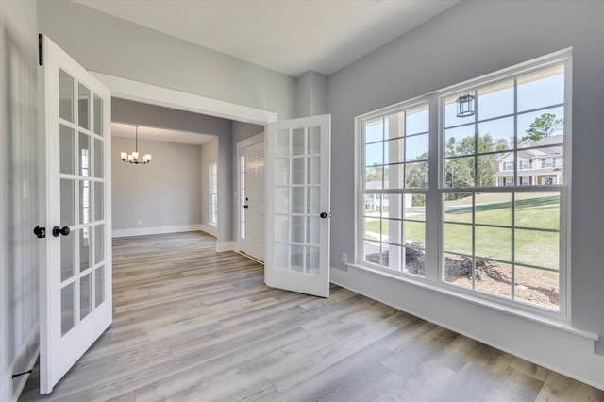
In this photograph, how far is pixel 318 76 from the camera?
348 cm

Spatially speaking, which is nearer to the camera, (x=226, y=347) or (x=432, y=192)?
(x=226, y=347)

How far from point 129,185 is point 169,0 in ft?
20.1

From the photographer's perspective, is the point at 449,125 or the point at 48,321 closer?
the point at 48,321

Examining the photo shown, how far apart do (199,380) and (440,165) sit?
258cm

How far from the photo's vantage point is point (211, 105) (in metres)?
2.88

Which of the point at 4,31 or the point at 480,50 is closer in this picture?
the point at 4,31

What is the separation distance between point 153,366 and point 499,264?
2.73 meters

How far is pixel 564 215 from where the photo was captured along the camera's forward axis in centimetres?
173

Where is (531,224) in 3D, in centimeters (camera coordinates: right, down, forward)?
(171, 17, 191)

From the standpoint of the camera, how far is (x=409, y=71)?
2.57 metres

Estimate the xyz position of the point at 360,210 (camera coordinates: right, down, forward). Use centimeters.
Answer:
(73, 12, 322)

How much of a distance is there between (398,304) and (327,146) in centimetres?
186

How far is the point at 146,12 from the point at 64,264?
2220 mm

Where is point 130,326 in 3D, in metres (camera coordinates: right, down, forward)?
(-1.52, 1.12, 2.28)

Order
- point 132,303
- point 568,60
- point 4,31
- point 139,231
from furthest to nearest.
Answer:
point 139,231 → point 132,303 → point 568,60 → point 4,31

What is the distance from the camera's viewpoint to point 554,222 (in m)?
1.81

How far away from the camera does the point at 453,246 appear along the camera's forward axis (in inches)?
92.9

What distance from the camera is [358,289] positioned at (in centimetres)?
310

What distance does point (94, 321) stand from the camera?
201cm

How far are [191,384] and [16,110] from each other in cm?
206

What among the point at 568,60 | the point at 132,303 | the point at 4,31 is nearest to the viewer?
the point at 4,31

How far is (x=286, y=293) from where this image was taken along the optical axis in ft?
10.1
